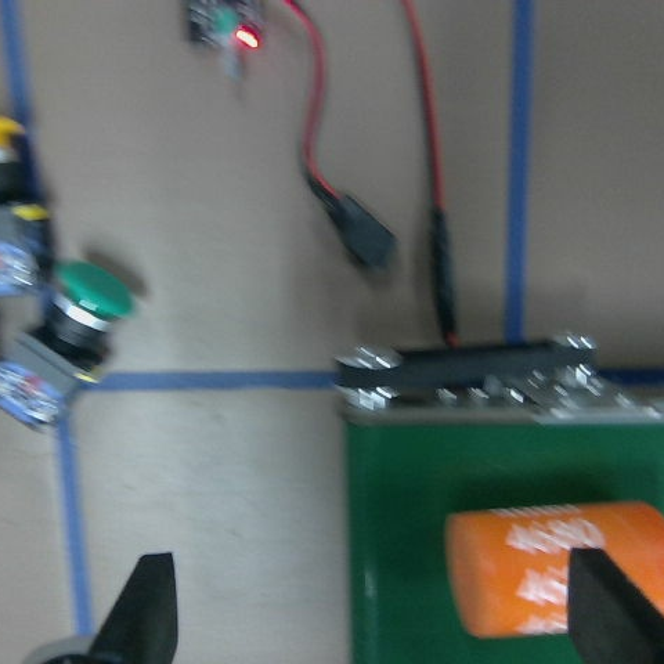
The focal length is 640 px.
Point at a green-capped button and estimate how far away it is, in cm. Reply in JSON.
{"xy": [93, 289], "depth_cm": 31.7}
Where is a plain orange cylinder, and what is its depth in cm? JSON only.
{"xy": [508, 554], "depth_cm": 28.3}
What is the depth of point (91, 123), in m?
0.323
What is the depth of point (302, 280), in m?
0.338
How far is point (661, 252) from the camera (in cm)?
33.7
